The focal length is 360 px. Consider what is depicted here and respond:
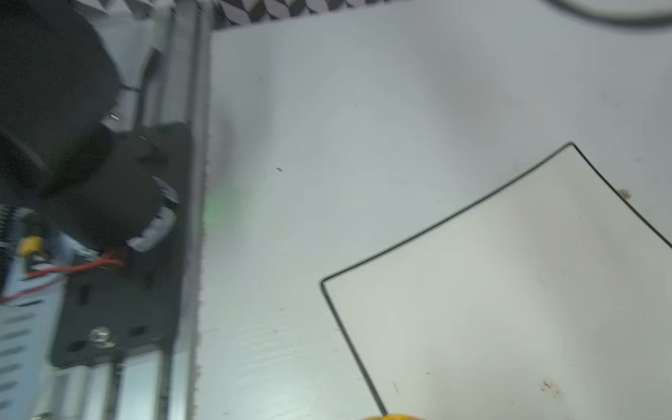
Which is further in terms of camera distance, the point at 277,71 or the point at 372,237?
the point at 277,71

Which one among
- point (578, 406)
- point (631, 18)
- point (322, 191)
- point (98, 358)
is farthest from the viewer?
point (631, 18)

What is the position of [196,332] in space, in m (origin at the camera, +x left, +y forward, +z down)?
(0.089, 0.250, 0.077)

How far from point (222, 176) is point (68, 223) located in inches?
4.38

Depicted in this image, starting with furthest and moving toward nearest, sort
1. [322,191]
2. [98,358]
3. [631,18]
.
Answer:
[631,18] → [322,191] → [98,358]

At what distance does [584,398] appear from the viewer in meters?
0.175

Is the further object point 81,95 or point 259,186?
point 259,186

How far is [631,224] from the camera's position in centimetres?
23.0

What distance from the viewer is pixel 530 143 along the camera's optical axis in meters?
0.290

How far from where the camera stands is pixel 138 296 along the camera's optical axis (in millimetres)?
261

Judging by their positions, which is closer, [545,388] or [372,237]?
[545,388]

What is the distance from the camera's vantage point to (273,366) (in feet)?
0.740

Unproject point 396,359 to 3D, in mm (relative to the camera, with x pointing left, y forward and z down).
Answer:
(-38, 211, 87)

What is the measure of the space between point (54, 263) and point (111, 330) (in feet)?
0.244

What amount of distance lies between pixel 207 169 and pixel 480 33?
0.310m

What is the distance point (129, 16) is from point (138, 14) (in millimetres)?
11

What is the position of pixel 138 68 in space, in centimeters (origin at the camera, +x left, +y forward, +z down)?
(19.9, 43.7, -13.4)

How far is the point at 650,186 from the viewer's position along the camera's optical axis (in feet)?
0.806

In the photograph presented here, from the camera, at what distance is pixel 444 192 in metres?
0.277

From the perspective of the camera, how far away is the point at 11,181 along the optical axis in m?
0.198

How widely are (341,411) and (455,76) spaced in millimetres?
303

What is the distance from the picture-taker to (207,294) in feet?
0.868

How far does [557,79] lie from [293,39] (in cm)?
28.2
